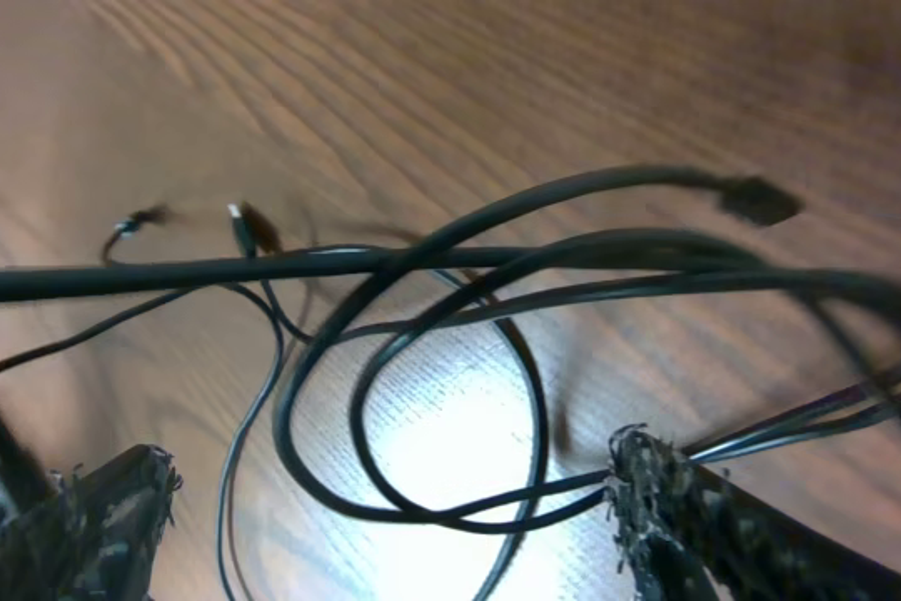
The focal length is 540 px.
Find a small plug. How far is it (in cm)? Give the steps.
Location: (755, 199)
Edge pixels: (751, 223), (769, 183)
Size in the image = sqrt((769 - 751)^2 + (223 - 183)^2) = 44 px
Real size: about 1.5 cm
Depth = focal length * real size / size in the image = 540 * 1.5 / 44 = 18.4 cm
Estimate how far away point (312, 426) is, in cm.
31.2
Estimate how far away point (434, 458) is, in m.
0.270
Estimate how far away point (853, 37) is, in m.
0.178
